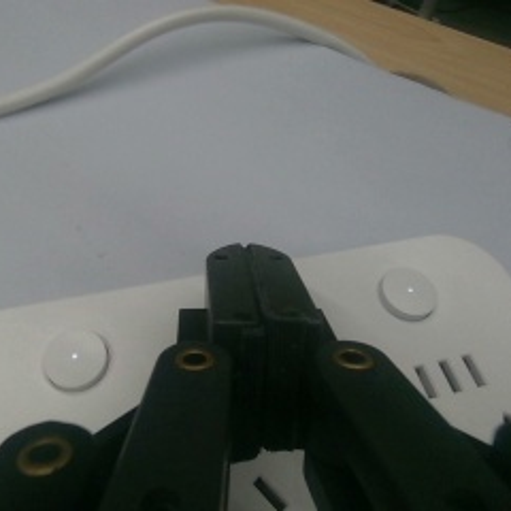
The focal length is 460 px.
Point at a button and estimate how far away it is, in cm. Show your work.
Position in the image: (407, 292)
Endpoints: (386, 273), (427, 313)
Apparent span = √((427 - 386)² + (313 - 273)²) = 57 px
Real span ≈ 1.4 cm
Depth = focal length × real span / apparent span = 460 × 1.4 / 57 = 11.3 cm
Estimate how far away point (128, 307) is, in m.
0.113
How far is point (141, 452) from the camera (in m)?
0.055
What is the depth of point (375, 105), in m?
0.209
